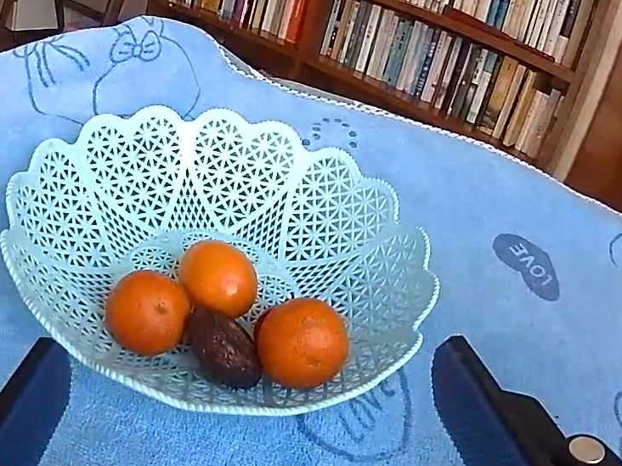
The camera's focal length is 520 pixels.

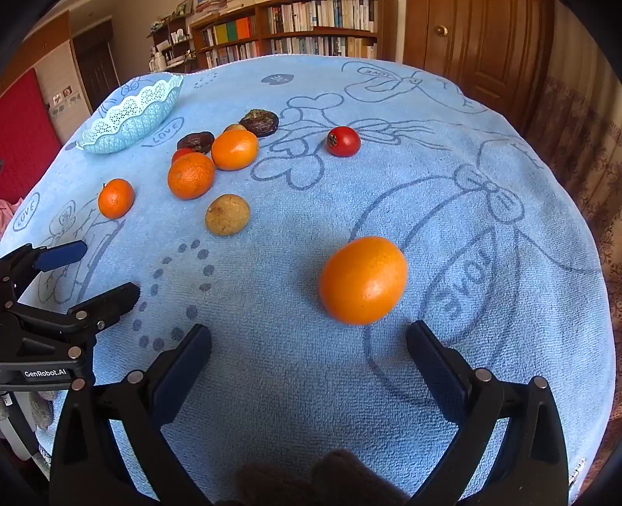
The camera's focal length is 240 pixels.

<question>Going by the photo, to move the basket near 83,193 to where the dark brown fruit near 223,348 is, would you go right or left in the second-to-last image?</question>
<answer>right</answer>
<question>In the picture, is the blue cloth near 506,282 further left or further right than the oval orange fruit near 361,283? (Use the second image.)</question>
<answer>right</answer>
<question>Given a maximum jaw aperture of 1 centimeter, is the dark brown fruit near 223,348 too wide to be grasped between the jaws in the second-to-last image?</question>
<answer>yes</answer>
